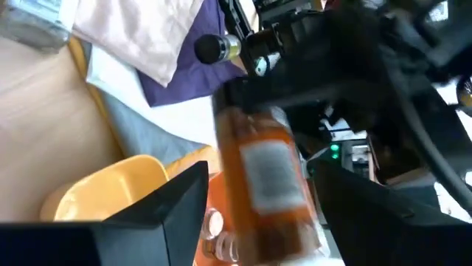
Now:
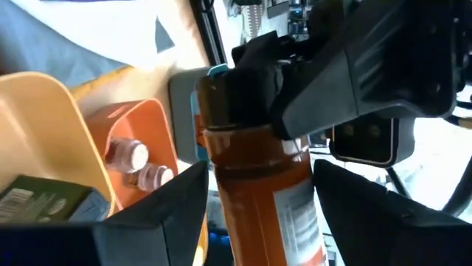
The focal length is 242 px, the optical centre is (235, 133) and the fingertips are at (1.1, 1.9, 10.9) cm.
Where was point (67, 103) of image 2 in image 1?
[162, 177]
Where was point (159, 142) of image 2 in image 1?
[228, 210]
